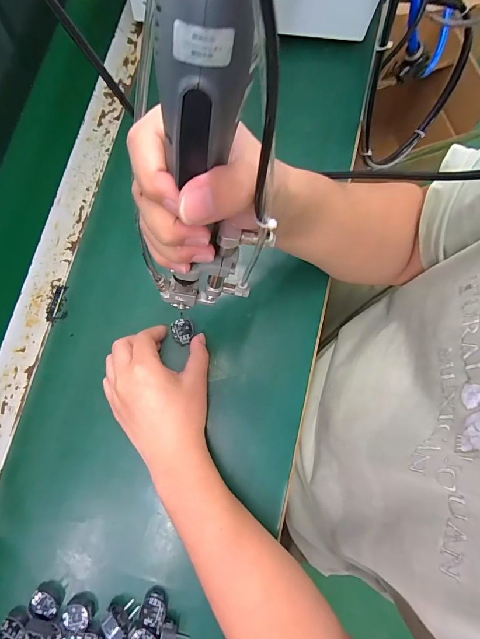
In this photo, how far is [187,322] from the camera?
15.08 inches

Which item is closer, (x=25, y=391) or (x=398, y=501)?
(x=398, y=501)

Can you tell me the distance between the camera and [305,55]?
0.49 metres

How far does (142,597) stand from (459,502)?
11.42 inches

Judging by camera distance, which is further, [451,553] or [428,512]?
[428,512]

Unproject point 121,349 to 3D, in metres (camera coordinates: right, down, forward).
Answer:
(-0.120, 0.031, 0.329)

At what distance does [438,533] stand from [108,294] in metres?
0.36

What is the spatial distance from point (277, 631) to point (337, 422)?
191mm

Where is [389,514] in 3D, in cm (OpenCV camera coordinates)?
(11.6, 15.9, 29.2)

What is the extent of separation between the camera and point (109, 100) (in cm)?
45.1

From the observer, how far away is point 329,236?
0.32 m

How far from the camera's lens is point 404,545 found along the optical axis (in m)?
0.27

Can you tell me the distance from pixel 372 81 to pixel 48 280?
43.5cm

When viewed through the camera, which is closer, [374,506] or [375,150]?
[374,506]

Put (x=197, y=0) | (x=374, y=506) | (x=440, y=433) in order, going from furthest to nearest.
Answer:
1. (x=374, y=506)
2. (x=440, y=433)
3. (x=197, y=0)

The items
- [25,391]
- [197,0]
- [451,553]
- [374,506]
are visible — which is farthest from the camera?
[25,391]

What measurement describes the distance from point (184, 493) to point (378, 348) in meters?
0.25

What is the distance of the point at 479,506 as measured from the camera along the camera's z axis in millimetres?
226

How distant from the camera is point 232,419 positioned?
35.6cm

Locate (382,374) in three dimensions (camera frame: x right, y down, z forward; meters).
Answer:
(0.137, 0.058, 0.371)

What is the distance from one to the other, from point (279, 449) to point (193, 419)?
10.7cm

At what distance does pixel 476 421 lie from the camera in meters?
0.26

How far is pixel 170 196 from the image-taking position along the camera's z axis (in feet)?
0.58
